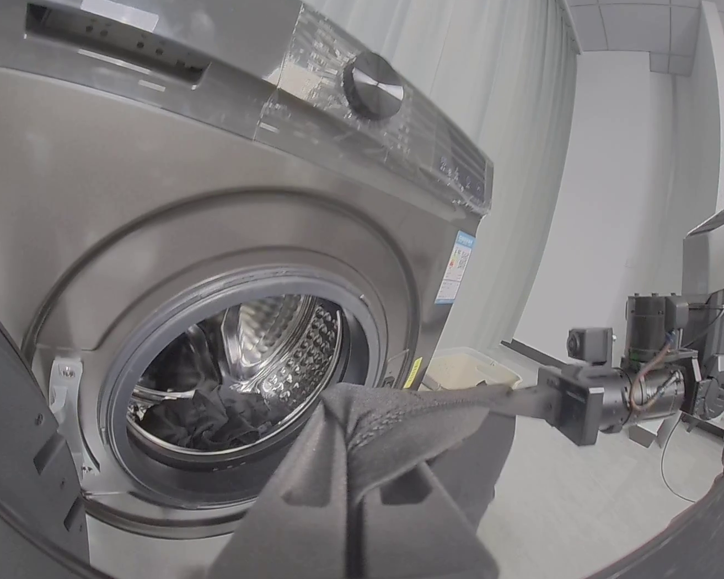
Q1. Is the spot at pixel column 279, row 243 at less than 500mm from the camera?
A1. yes

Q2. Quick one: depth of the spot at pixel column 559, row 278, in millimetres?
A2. 2103mm

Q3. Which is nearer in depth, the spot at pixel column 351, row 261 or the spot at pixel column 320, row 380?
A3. the spot at pixel column 351, row 261

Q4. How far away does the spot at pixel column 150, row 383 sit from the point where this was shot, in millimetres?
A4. 501mm

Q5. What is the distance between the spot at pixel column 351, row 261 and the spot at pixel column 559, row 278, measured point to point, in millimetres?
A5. 2443mm

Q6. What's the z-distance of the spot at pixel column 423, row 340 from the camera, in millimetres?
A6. 437mm

